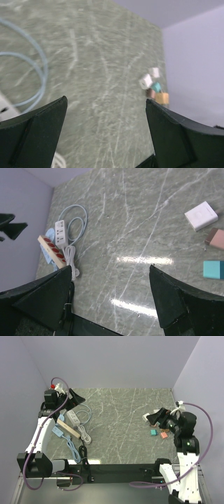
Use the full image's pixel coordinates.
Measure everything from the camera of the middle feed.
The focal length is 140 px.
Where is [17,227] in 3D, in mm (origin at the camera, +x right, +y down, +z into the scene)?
(-356, -88, 497)

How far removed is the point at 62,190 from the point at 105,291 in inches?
26.84

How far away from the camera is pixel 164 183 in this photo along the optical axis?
0.453m

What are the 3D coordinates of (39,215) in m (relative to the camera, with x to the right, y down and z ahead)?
(-0.485, -0.234, 0.878)

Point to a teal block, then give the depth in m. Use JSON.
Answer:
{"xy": [212, 269], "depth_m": 0.312}

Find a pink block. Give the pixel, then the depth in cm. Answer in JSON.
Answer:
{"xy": [215, 239], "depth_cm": 32.0}

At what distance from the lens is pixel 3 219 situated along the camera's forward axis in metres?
0.404

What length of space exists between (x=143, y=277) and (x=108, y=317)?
0.189 meters

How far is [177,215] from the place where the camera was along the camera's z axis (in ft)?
1.339

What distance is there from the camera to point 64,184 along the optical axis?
837 millimetres

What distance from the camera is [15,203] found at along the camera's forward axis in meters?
0.776

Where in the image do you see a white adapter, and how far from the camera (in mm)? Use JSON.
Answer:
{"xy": [200, 215], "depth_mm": 343}

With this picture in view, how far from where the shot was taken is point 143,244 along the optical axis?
45.2 cm

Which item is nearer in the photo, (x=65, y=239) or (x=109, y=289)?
(x=109, y=289)

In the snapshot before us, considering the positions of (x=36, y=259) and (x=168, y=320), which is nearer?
(x=168, y=320)

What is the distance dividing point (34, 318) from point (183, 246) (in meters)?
0.388

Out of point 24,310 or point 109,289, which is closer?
point 24,310

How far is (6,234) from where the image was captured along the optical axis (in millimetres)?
489

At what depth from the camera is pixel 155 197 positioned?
1.514ft

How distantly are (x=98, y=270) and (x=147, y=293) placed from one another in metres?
0.215
